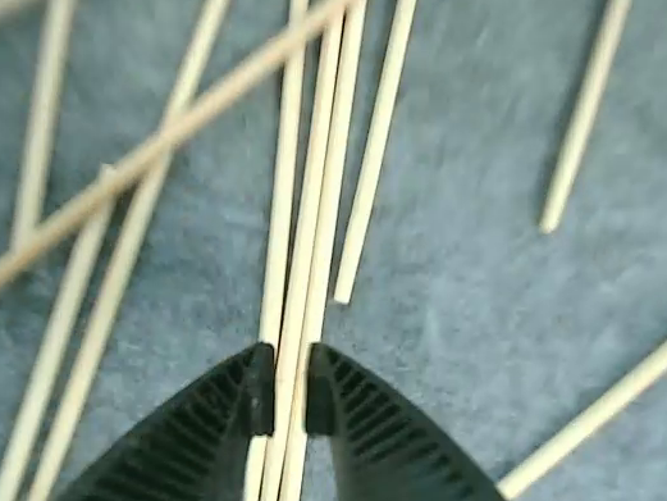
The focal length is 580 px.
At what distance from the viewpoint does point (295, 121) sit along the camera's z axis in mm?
183

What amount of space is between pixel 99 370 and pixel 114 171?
0.199 ft

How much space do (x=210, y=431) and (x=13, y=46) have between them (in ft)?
0.507

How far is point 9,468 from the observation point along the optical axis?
16.2cm

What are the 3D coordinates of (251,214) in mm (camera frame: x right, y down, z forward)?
(-26, -11, 179)

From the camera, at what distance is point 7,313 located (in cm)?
17.1

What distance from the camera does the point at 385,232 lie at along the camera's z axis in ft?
0.598

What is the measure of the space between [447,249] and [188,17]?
114 mm

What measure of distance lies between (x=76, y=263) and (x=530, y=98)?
154 mm

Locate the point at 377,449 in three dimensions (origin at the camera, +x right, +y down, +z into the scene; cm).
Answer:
(0.7, 3.3, 9.5)

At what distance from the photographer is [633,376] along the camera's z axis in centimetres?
17.9

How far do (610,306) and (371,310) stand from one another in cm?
7.5

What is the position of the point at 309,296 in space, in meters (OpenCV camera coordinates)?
(-0.007, 0.014, 0.172)

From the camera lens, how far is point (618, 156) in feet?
0.630

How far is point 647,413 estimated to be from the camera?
0.584ft

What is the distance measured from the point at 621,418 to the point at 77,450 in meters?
0.162

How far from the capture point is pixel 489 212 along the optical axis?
0.609ft

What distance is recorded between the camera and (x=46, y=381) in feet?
0.543
